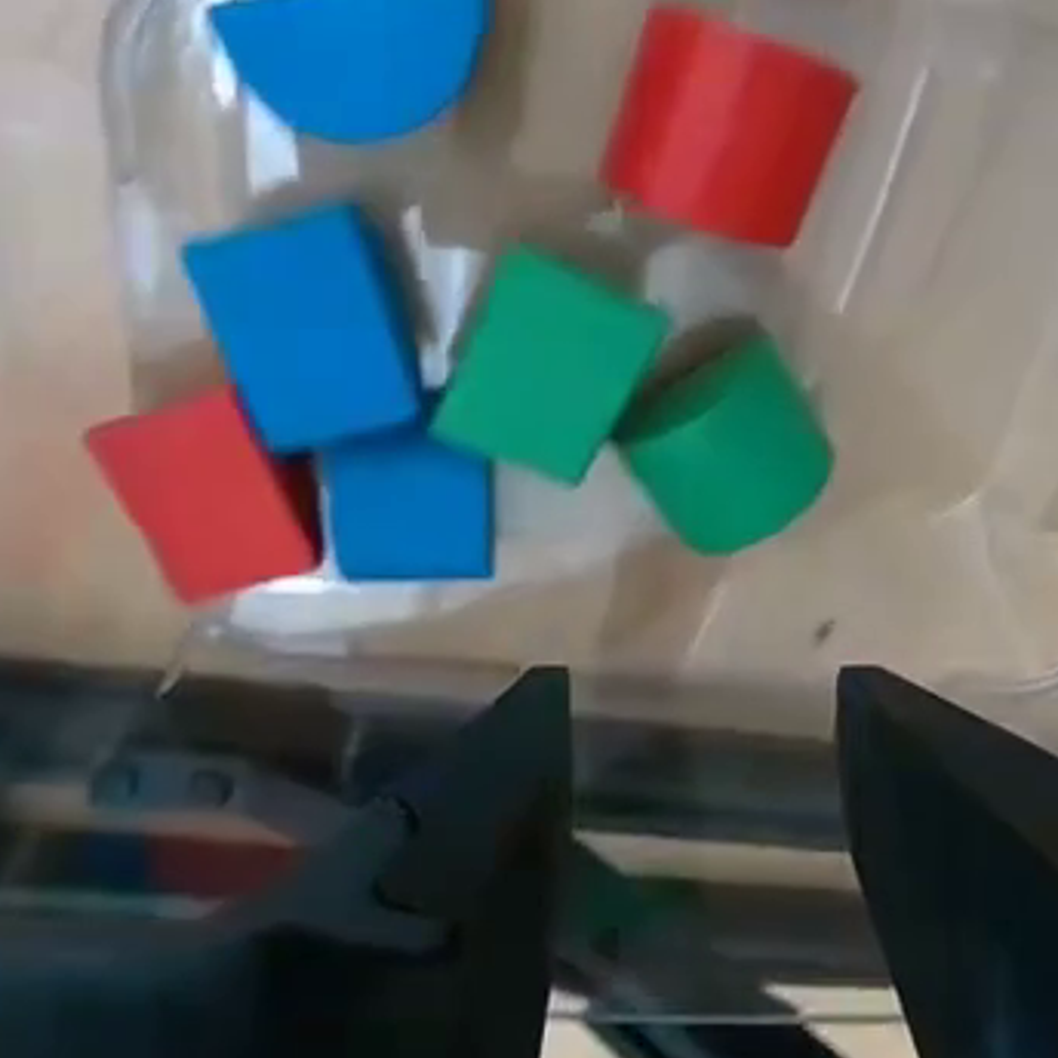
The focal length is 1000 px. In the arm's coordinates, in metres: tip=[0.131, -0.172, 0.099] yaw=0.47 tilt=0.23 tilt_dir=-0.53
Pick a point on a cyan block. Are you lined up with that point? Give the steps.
Cyan block: pixel (290, 278)
Where the gripper would land: (603, 425)
Error right in the image ≈ -0.049 m
Error up in the image ≈ 0.028 m
Image right, in the arm's axes = (cos(yaw), sin(yaw)) = (cos(0.47), sin(0.47)) = (0.892, 0.453)
Image up, in the arm's axes = (-sin(yaw), cos(yaw)) = (-0.453, 0.892)
Move = error right × image right + error up × image up = -0.049 × (0.892, 0.453) + 0.028 × (-0.453, 0.892) = (-0.056, 0.003) m
Target = tip + move = (0.131, -0.172) + (-0.056, 0.003) = (0.075, -0.169) m
Distance to move = √((-0.056)² + 0.003²) = 0.056 m
Lined up (within 0.02 m)? 0.056 ≥ 0.02, so no
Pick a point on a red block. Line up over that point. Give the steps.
Red block: pixel (219, 502)
Where the gripper would land: (603, 425)
Error right in the image ≈ -0.069 m
Error up in the image ≈ -0.012 m
Image right, in the arm's axes = (cos(yaw), sin(yaw)) = (cos(0.47), sin(0.47)) = (0.892, 0.453)
Image up, in the arm's axes = (-sin(yaw), cos(yaw)) = (-0.453, 0.892)
Move = error right × image right + error up × image up = -0.069 × (0.892, 0.453) + (-0.012) × (-0.453, 0.892) = (-0.056, -0.042) m
Target = tip + move = (0.131, -0.172) + (-0.056, -0.042) = (0.075, -0.214) m
Distance to move = √((-0.056)² + (-0.042)²) = 0.070 m
Lined up before moving (within 0.02 m)? 0.070 ≥ 0.02, so no
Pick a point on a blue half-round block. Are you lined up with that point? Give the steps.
Blue half-round block: pixel (352, 56)
Where the gripper would land: (603, 425)
Error right in the image ≈ -0.035 m
Error up in the image ≈ 0.061 m
Image right, in the arm's axes = (cos(yaw), sin(yaw)) = (cos(0.47), sin(0.47)) = (0.892, 0.453)
Image up, in the arm's axes = (-sin(yaw), cos(yaw)) = (-0.453, 0.892)
Move = error right × image right + error up × image up = -0.035 × (0.892, 0.453) + 0.061 × (-0.453, 0.892) = (-0.059, 0.039) m
Target = tip + move = (0.131, -0.172) + (-0.059, 0.039) = (0.072, -0.133) m
Distance to move = √((-0.059)² + 0.039²) = 0.071 m
Lined up (within 0.02 m)? 0.071 ≥ 0.02, so no
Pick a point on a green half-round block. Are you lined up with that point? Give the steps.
Green half-round block: pixel (727, 450)
Where the gripper would land: (603, 425)
Error right in the image ≈ 0.024 m
Error up in the image ≈ -0.006 m
Image right, in the arm's axes = (cos(yaw), sin(yaw)) = (cos(0.47), sin(0.47)) = (0.892, 0.453)
Image up, in the arm's axes = (-sin(yaw), cos(yaw)) = (-0.453, 0.892)
Move = error right × image right + error up × image up = 0.024 × (0.892, 0.453) + (-0.006) × (-0.453, 0.892) = (0.024, 0.006) m
Target = tip + move = (0.131, -0.172) + (0.024, 0.006) = (0.155, -0.166) m
Distance to move = √(0.024² + 0.006²) = 0.025 m
Lined up (within 0.02 m)? 0.025 ≥ 0.02, so no
